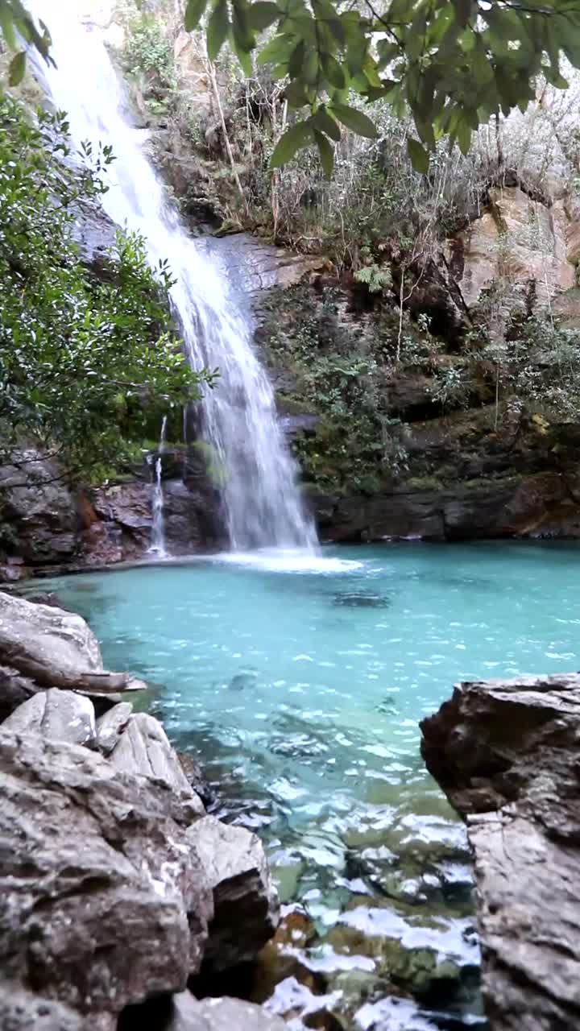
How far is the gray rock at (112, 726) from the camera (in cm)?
341.1
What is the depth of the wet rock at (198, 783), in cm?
350.0
